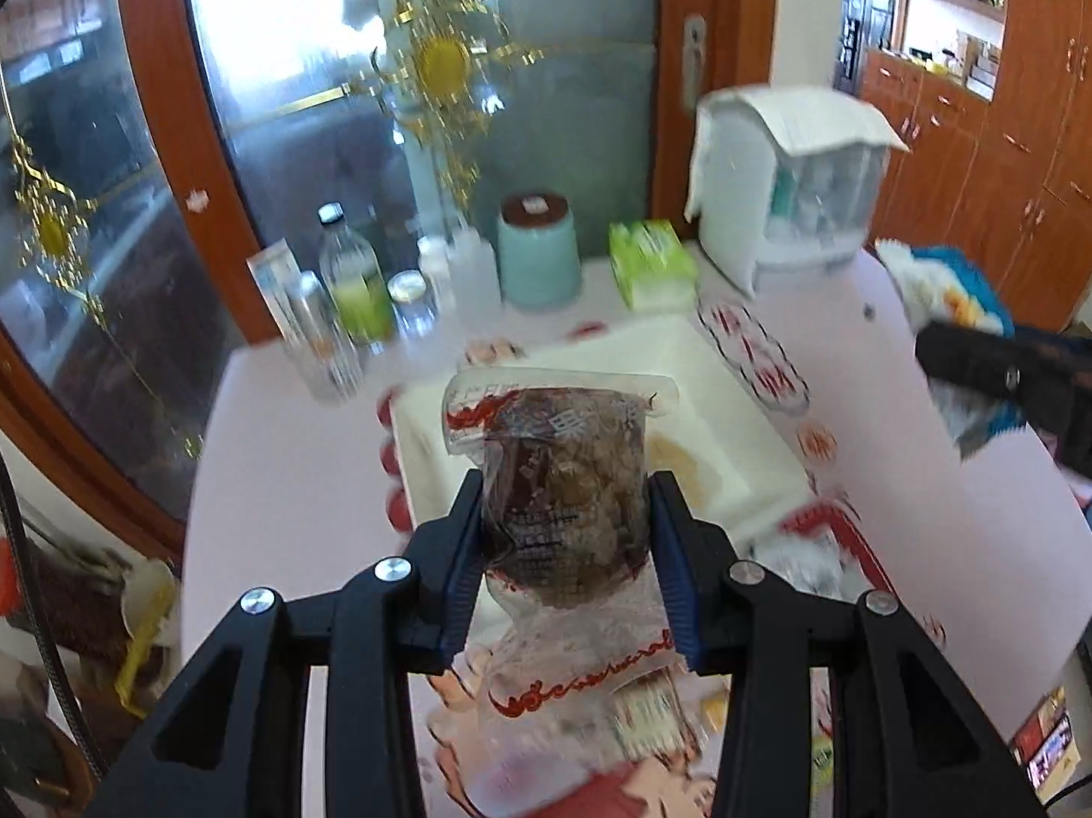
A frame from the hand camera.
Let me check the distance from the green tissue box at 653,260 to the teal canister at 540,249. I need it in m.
0.151 m
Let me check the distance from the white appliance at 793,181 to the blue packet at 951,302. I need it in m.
0.504 m
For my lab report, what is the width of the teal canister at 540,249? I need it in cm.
10.7 cm
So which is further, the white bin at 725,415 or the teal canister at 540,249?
the teal canister
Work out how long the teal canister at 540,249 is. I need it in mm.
164 mm
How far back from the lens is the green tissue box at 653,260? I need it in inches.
23.5 in
